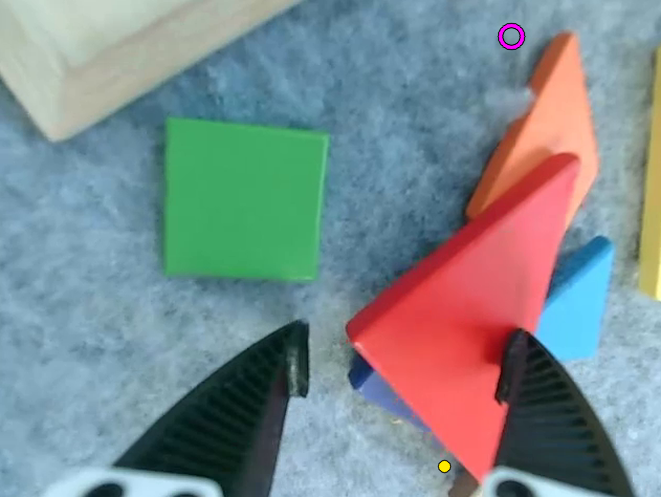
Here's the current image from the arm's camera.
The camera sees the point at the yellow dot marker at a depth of 14.7 cm.
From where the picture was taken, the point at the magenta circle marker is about 11.3 cm away.
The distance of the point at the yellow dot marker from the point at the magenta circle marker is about 12.4 cm.
